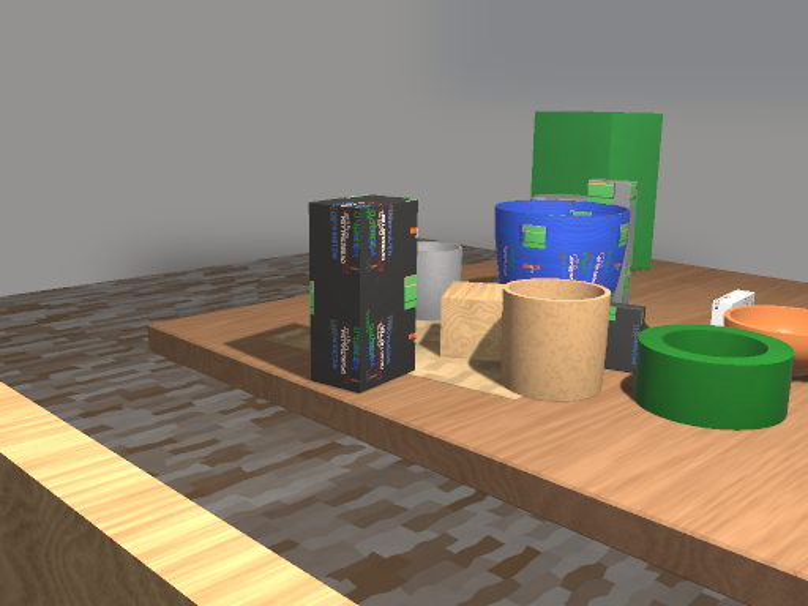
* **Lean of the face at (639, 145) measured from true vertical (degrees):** 0
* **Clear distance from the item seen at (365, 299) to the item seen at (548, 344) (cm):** 7.2
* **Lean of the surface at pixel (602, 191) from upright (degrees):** 0
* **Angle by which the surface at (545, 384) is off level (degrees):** 88
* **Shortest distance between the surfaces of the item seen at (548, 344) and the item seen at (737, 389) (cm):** 2.3
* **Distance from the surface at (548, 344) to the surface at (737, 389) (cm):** 13.6
